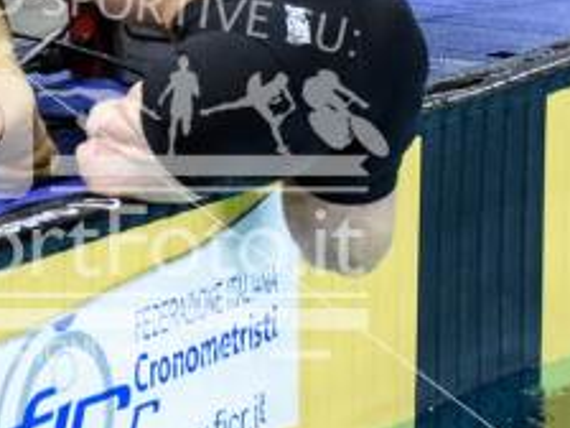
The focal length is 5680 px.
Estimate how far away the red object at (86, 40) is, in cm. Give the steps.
Edges: (88, 4), (88, 75)
Physical size ~ 8.1 cm
Apparent size = 75 - 4 = 71 px
Depth = focal length * physical size / apparent size = 5680 * 8.1 / 71 = 648.0 cm
